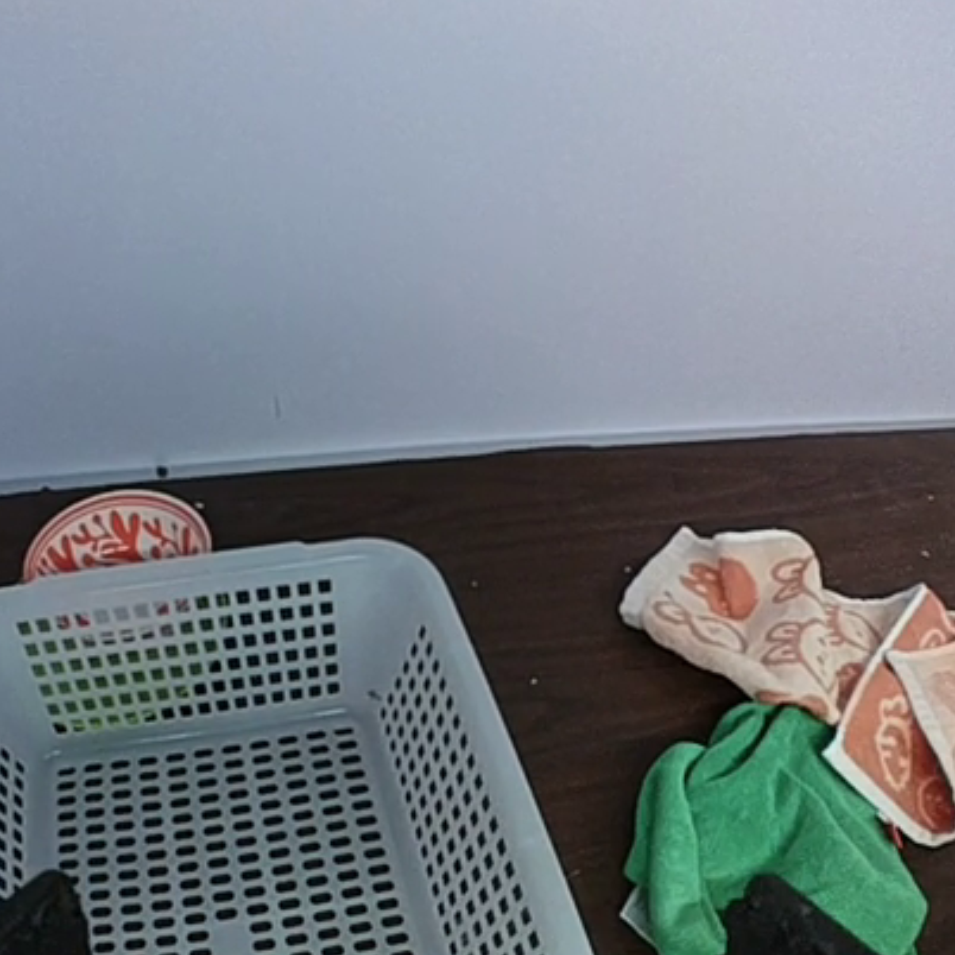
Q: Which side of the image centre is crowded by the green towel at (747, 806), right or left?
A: right
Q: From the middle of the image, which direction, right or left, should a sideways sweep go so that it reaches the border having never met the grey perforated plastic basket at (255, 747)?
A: right
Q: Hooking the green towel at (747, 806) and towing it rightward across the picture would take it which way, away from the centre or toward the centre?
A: away from the centre
